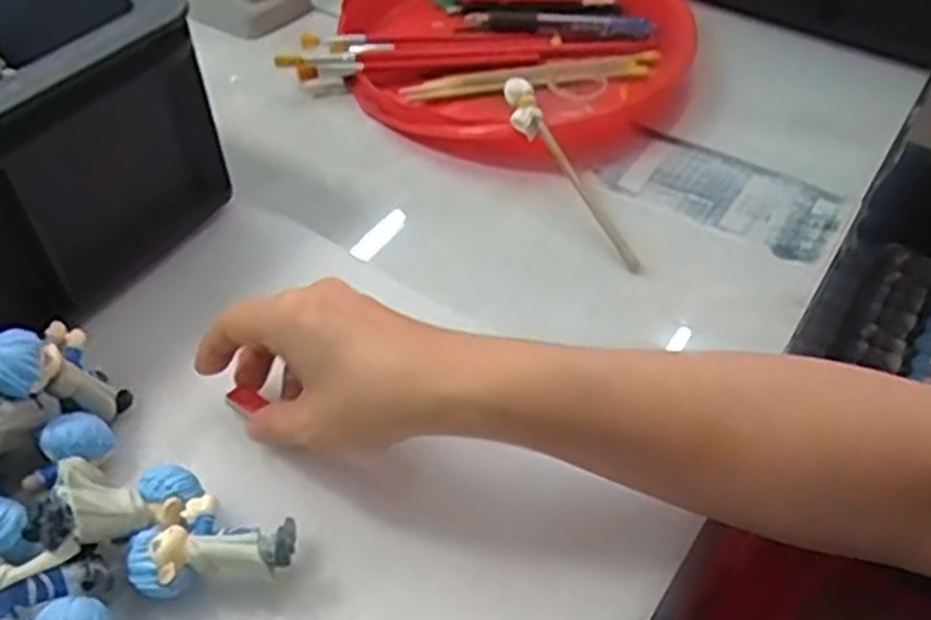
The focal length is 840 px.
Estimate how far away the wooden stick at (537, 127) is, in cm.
49.4
